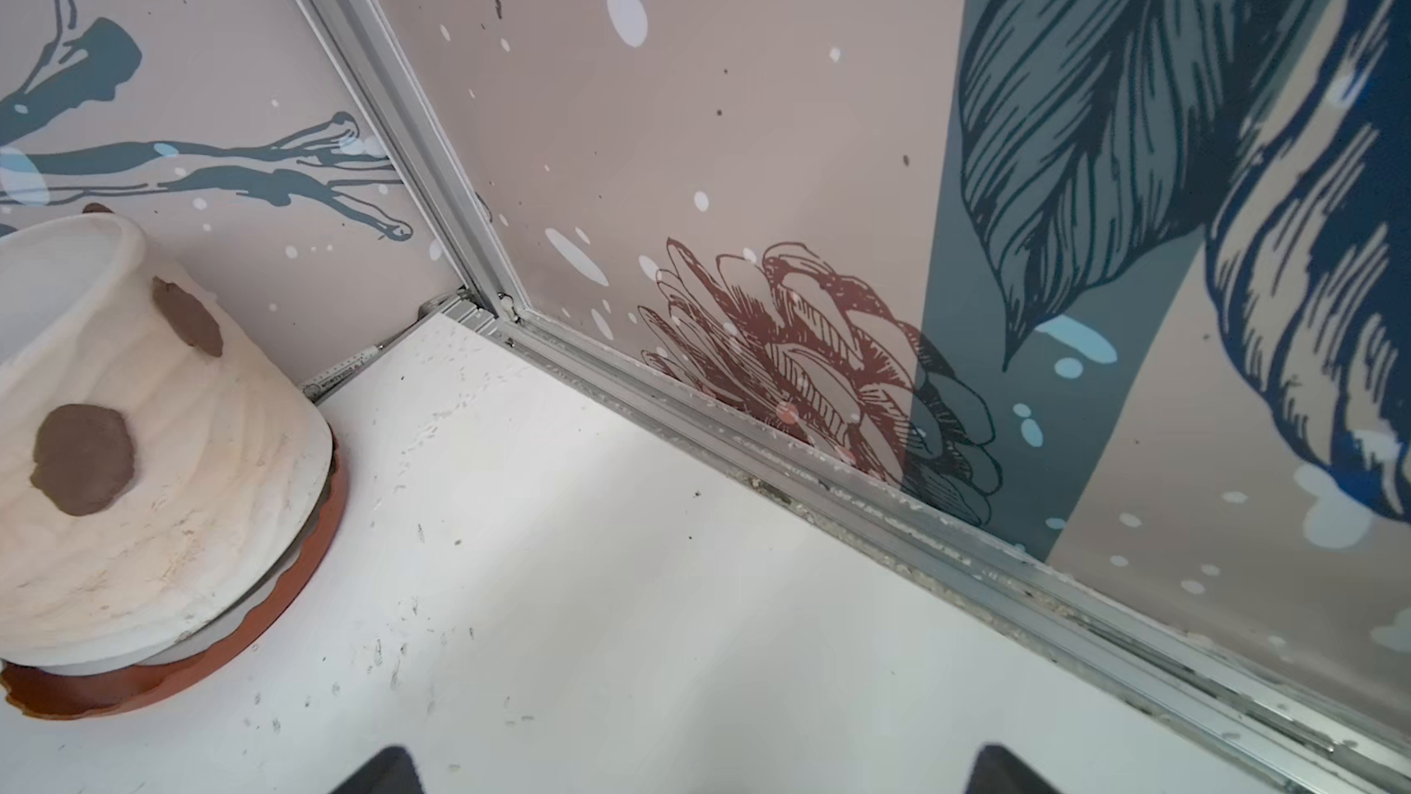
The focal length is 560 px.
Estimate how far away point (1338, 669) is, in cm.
23.8
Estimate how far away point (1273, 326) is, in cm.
17.5
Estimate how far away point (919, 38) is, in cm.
18.5
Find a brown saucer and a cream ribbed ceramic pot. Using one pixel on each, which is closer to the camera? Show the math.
Brown saucer: pixel (48, 696), depth ≈ 31.5 cm
Cream ribbed ceramic pot: pixel (71, 352), depth ≈ 23.5 cm
Comparison: 23.5 < 31.5
Answer: cream ribbed ceramic pot
